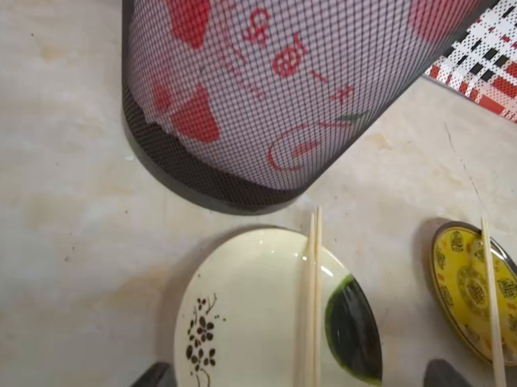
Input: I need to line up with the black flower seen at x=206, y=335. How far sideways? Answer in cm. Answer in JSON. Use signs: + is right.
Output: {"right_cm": -5.8}
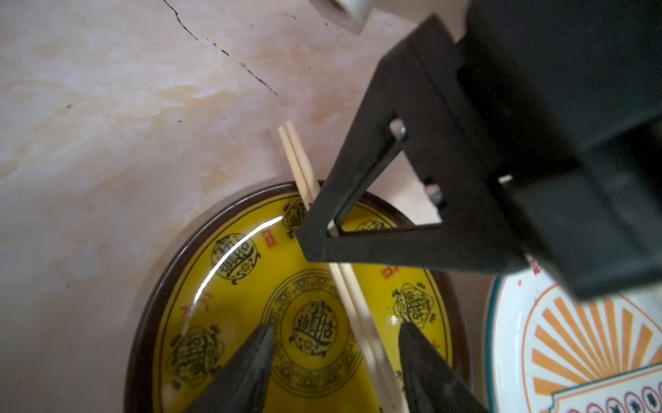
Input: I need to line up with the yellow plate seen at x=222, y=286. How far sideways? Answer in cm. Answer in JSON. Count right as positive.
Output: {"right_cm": -5.7}
